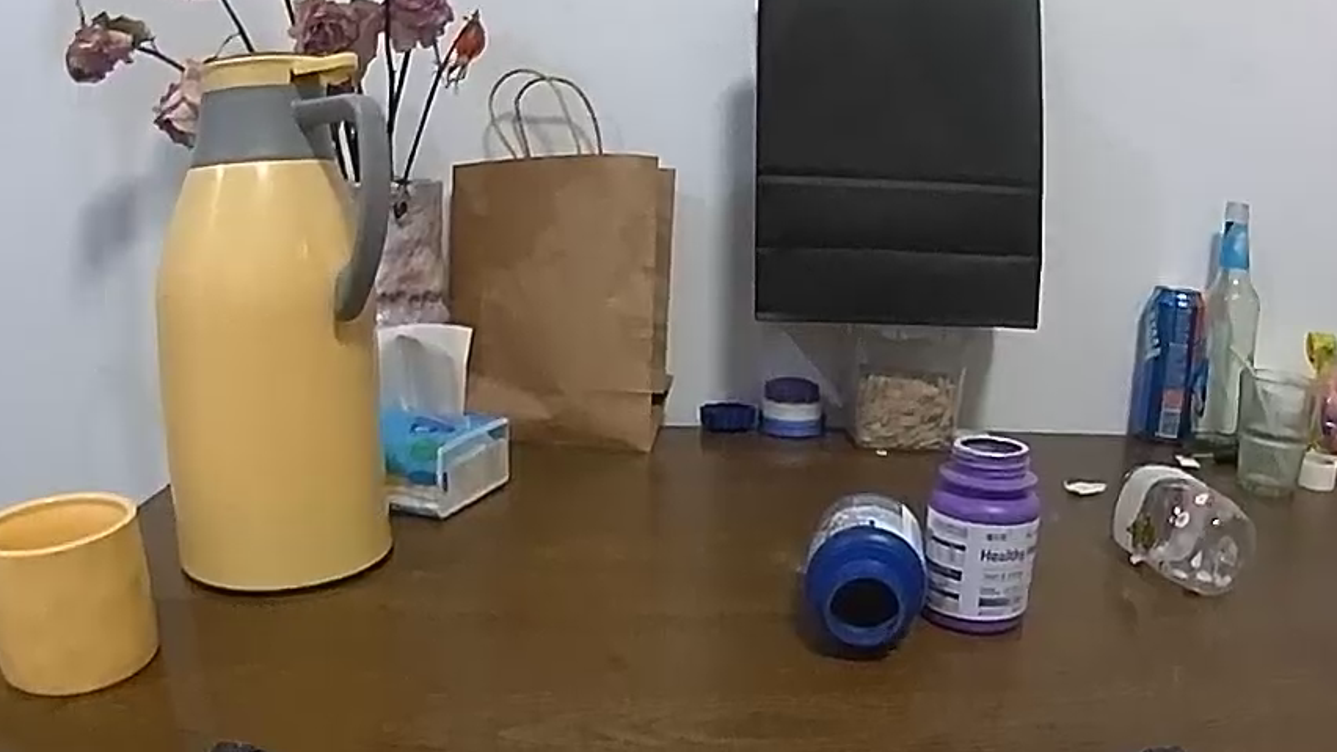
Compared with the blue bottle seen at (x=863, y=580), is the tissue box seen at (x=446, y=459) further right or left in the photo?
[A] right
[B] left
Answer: B
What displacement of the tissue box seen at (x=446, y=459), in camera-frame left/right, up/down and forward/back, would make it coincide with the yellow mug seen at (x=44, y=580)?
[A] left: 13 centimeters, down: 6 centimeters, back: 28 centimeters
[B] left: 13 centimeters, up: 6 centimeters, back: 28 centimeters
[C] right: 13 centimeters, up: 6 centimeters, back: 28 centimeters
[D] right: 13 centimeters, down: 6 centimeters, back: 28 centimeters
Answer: A
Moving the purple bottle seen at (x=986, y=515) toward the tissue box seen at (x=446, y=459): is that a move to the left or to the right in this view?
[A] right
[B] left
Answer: B
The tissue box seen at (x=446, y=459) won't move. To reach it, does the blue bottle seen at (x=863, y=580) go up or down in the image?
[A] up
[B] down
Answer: A
